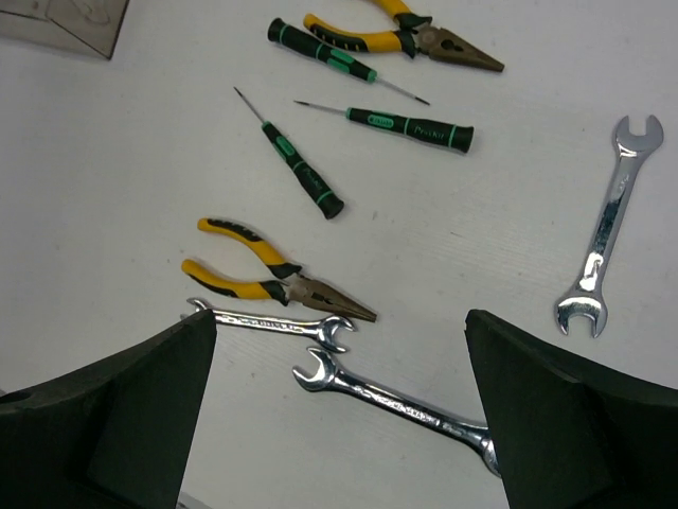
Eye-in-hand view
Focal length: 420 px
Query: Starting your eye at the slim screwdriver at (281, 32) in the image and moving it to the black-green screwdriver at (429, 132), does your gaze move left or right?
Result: Right.
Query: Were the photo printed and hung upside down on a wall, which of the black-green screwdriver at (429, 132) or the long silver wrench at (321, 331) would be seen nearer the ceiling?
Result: The long silver wrench.
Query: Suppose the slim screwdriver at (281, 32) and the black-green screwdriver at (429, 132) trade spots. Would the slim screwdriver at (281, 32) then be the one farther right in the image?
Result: Yes.
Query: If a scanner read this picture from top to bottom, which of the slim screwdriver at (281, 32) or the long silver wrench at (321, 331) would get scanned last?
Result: The long silver wrench.
